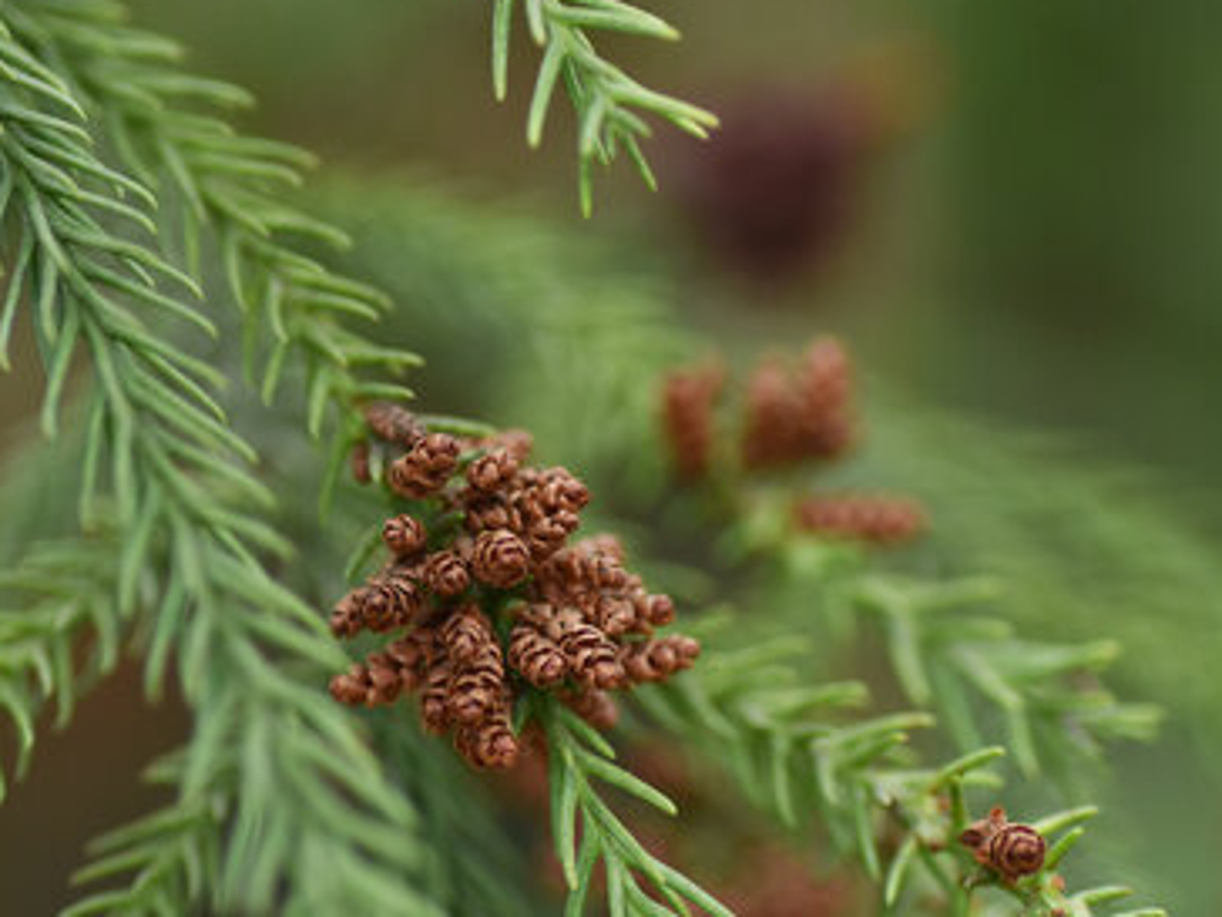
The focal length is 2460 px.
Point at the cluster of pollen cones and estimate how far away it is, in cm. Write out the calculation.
Pixel: (498, 596)
Edges: (367, 414), (612, 723)
Span in the image = √((612 − 367)² + (723 − 414)²) = 394 px
Actual span ≈ 3.6 cm
Depth = focal length × actual span ÷ span in the image = 2460 × 3.6 ÷ 394 = 22.5 cm
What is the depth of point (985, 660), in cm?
26.8
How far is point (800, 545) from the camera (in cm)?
28.6
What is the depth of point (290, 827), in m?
0.221
